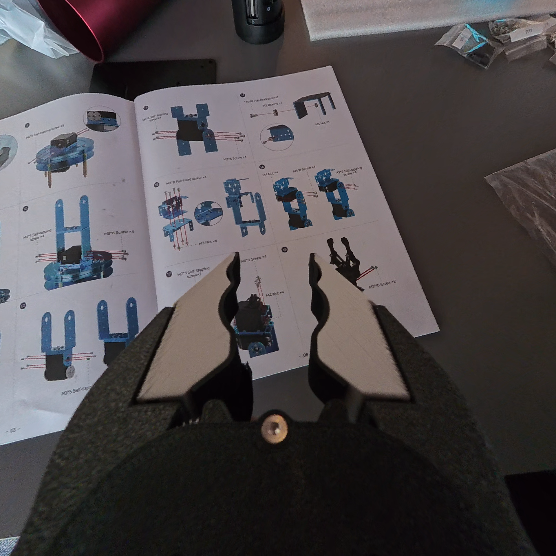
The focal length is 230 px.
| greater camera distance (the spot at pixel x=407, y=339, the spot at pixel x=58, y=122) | the spot at pixel x=58, y=122 |
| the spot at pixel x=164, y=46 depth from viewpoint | 25.9 cm |
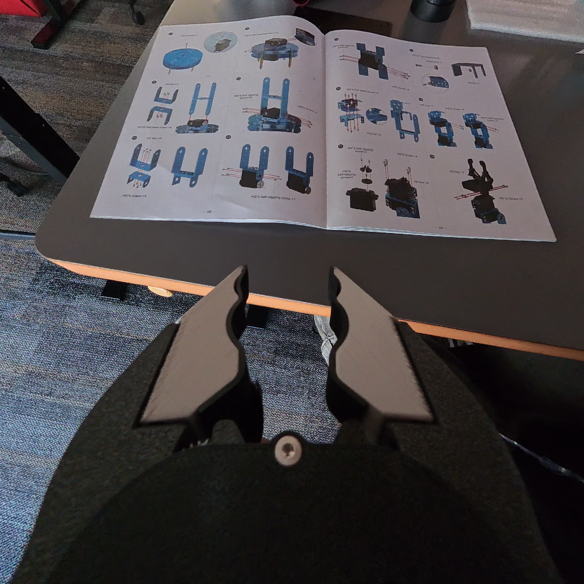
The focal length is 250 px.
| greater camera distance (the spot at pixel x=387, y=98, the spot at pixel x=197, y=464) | the spot at pixel x=387, y=98 |
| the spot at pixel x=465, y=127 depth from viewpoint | 26.8 cm |
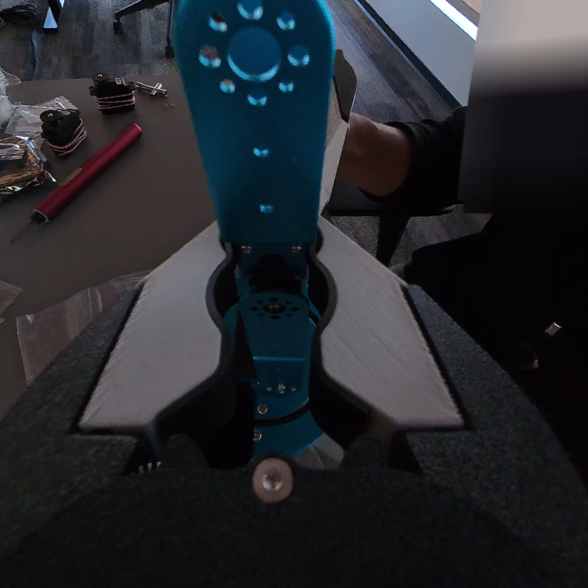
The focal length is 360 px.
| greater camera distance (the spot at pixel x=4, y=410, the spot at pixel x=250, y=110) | the spot at pixel x=4, y=410 |
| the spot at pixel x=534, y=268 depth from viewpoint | 36.4 cm |
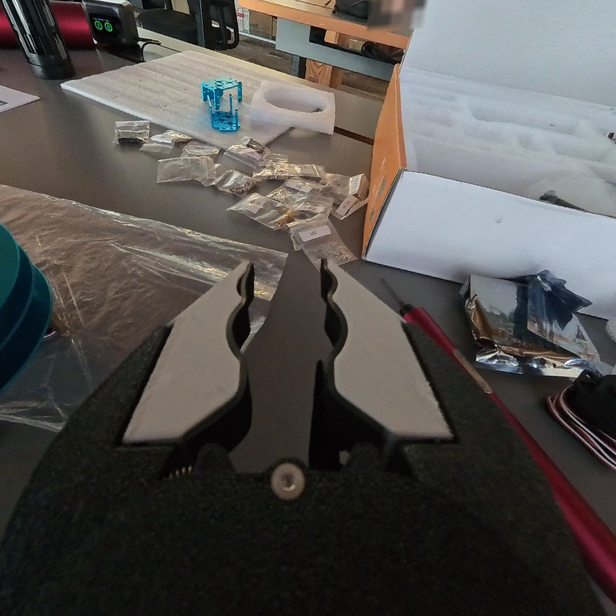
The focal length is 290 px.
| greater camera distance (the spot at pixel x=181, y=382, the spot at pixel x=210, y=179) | the spot at pixel x=210, y=179 |
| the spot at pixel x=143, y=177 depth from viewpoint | 29.0 cm |
